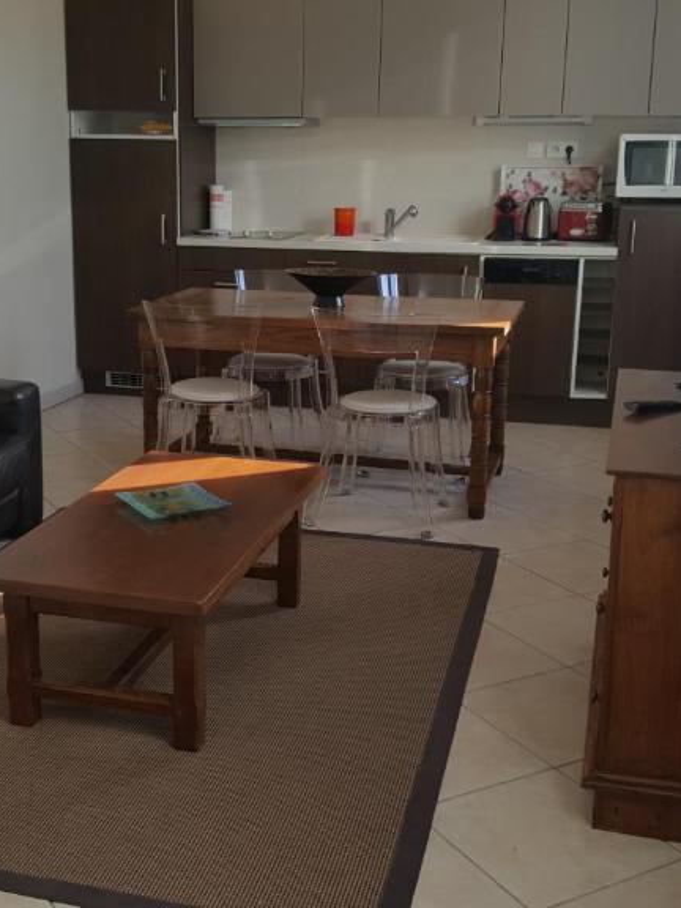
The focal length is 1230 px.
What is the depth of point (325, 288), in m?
5.164
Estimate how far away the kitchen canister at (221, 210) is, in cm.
708.2
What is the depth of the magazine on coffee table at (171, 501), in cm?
356.6
